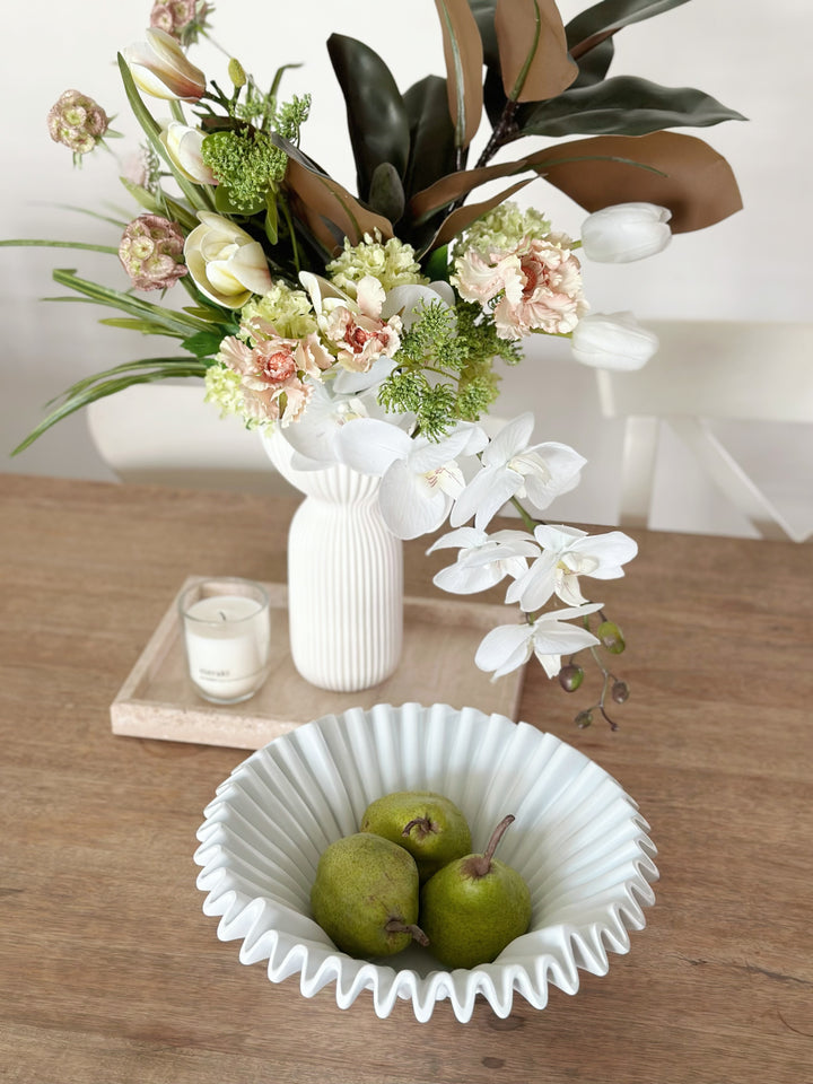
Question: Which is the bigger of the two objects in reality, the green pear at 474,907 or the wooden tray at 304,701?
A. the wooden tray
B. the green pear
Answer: A

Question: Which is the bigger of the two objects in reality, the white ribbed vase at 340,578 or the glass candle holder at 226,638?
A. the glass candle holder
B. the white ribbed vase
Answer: B

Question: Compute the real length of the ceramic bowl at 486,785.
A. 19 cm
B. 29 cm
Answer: B

